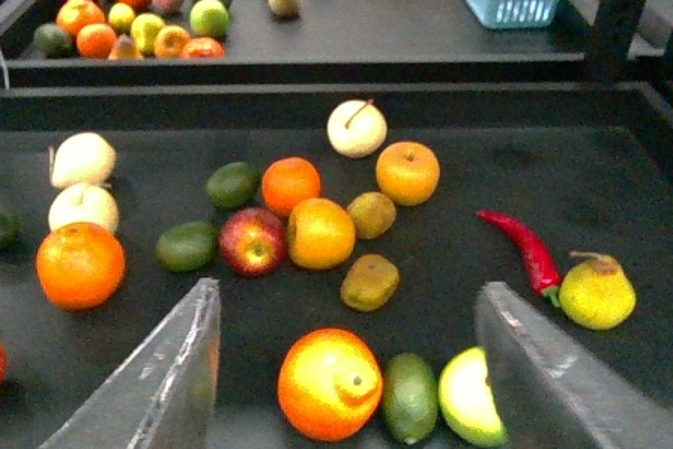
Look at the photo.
What would you say the width of the red apple at pixel (253, 241) is? Use meters. No need to be exact. Leave out the unit.
0.08
From the camera, how far is the red chili at pixel (540, 263)? Use meters. No need to be exact. Leave out the unit.
0.69
Depth to the red apple at pixel (253, 241), please. Use meters. No need to be exact. Leave out the unit.
0.69
Work out how far the pear at pixel (595, 293) is from the camera's viewpoint. Use meters. No need to be exact. Leave out the unit.
0.62
